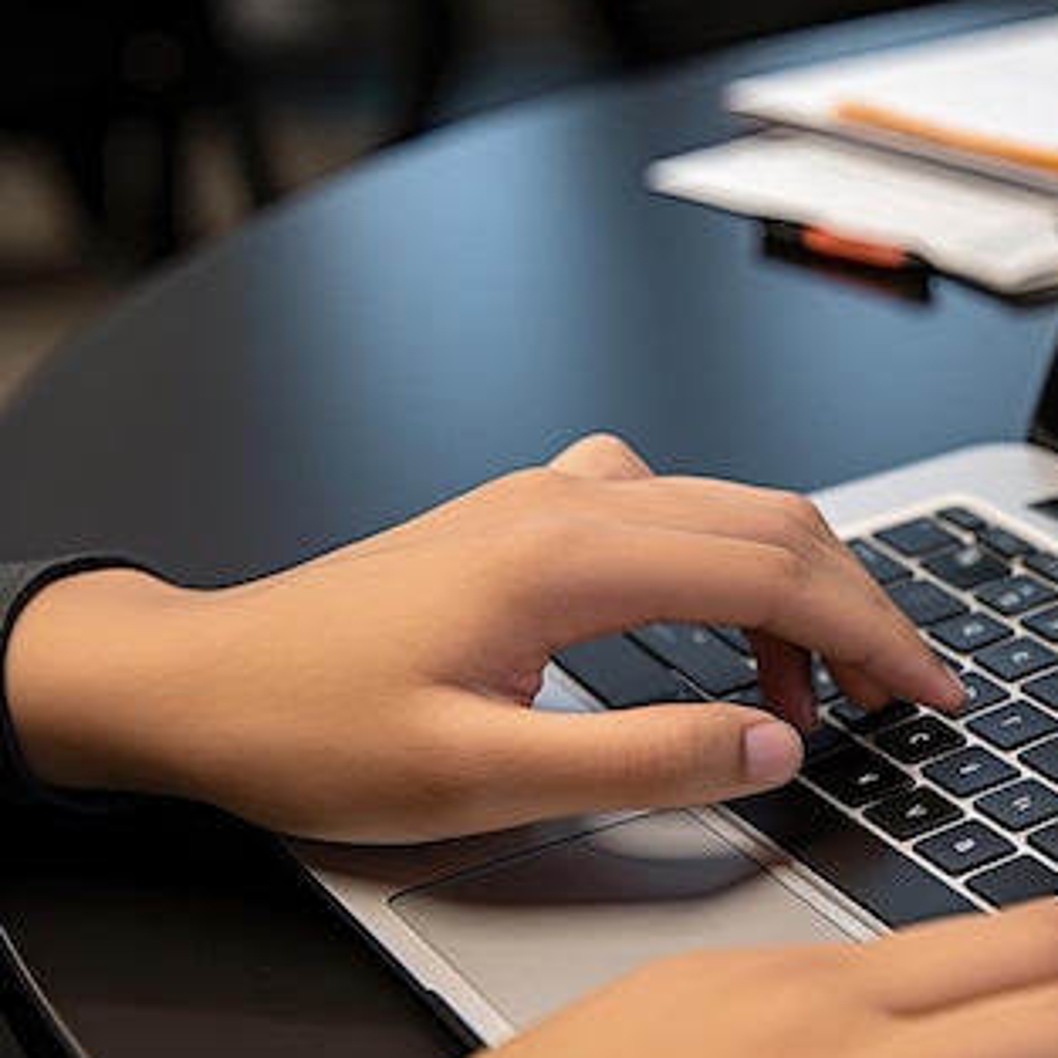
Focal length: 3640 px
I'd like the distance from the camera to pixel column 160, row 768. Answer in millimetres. 746 mm
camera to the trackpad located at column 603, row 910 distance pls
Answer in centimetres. 71.7 cm
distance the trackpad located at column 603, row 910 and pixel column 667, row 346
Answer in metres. 0.352 m
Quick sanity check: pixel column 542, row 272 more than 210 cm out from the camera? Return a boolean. False
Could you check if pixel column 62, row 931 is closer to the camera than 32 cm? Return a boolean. False
